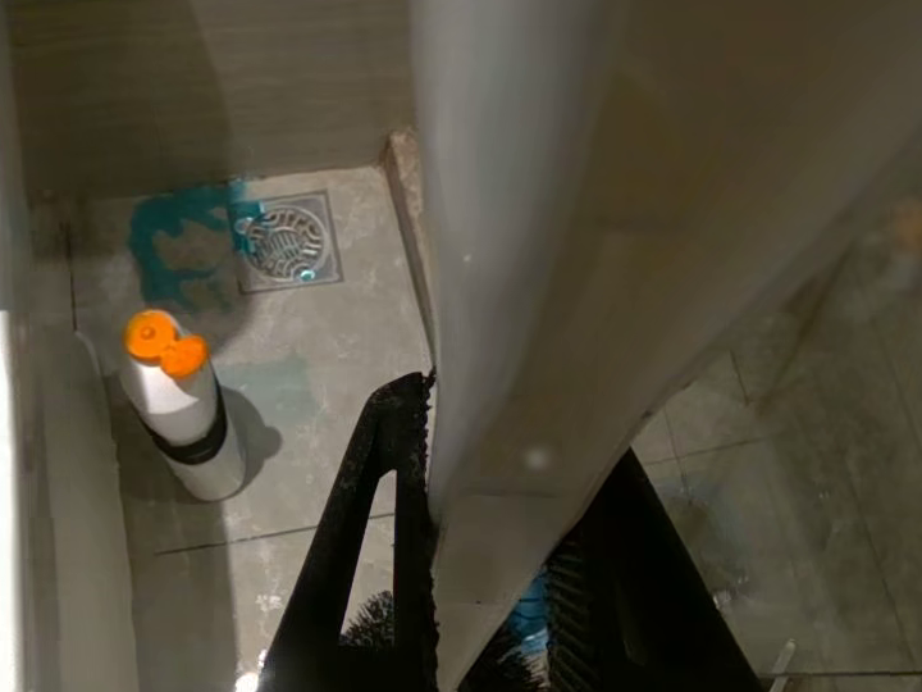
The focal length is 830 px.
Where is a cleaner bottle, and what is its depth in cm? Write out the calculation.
Location: (168, 377)
Endpoints: (141, 419), (220, 391)
Size in pixels = √((220 - 141)² + (419 - 391)²) = 84 px
Actual size ≈ 5.7 cm
Distance = focal length · actual size / size in pixels = 830 · 5.7 / 84 = 56.3 cm
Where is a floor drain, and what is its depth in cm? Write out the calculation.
Location: (281, 232)
Endpoints: (240, 247), (333, 236)
Size in pixels = √((333 - 240)² + (247 - 236)²) = 94 px
Actual size ≈ 9.3 cm
Distance = focal length · actual size / size in pixels = 830 · 9.3 / 94 = 82.1 cm
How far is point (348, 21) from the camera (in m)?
0.663
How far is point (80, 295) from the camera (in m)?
0.781
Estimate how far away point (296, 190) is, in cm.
84.3
